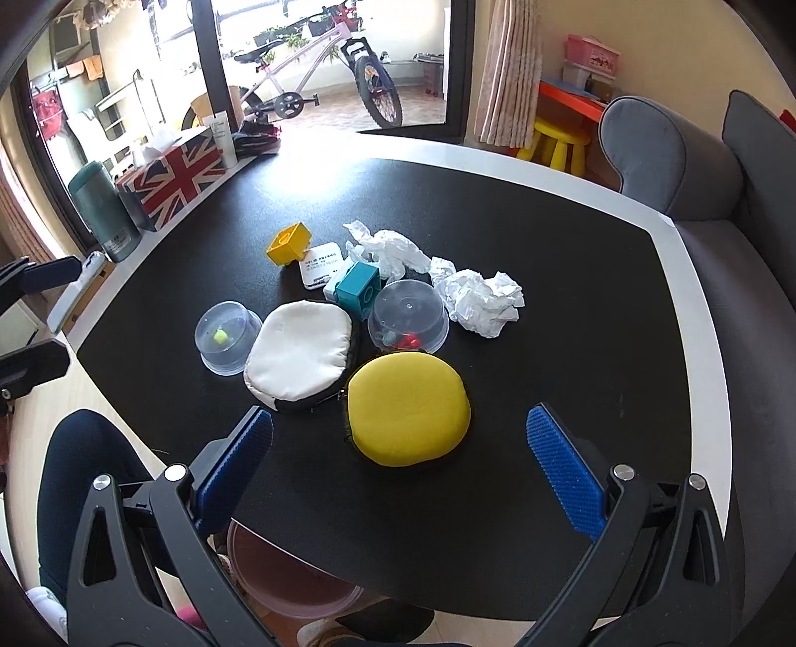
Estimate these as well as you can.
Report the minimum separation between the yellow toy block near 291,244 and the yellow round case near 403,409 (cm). 12.9 cm.
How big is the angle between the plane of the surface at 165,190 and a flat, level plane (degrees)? 89 deg.
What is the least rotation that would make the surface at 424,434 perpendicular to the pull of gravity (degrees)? 4 deg.
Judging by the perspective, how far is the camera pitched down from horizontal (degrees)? 55 deg.
